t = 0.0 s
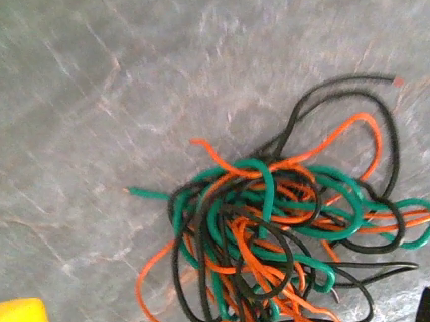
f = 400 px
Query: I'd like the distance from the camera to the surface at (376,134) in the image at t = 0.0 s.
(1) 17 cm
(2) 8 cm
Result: (1) 17 cm
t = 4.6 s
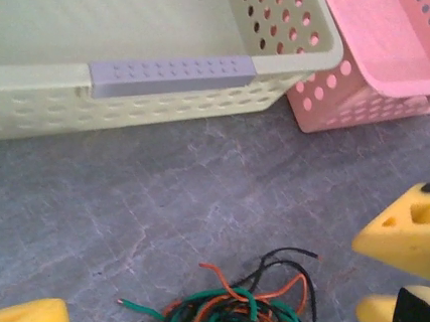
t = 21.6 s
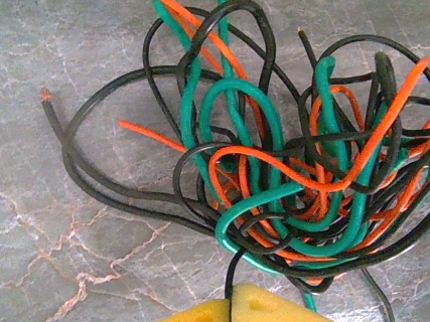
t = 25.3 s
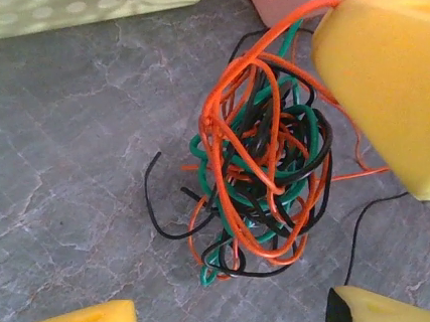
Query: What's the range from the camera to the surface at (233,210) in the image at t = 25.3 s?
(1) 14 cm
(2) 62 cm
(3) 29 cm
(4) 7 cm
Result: (1) 14 cm
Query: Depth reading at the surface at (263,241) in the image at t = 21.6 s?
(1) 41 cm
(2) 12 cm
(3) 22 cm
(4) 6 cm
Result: (2) 12 cm
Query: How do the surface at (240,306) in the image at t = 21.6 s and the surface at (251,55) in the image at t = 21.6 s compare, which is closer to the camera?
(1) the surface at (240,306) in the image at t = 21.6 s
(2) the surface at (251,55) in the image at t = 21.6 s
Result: (1) the surface at (240,306) in the image at t = 21.6 s
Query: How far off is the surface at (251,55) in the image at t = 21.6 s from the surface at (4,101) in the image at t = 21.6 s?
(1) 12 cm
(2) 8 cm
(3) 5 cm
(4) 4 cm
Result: (2) 8 cm
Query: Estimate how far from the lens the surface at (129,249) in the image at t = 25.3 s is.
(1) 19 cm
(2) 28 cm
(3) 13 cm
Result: (1) 19 cm
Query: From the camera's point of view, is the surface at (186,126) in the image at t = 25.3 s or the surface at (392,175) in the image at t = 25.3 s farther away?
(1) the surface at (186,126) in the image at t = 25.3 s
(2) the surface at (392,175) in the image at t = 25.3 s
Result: (2) the surface at (392,175) in the image at t = 25.3 s
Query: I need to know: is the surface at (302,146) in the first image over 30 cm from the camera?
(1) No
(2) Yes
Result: (1) No
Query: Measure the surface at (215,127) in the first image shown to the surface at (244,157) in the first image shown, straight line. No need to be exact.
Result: 2 cm
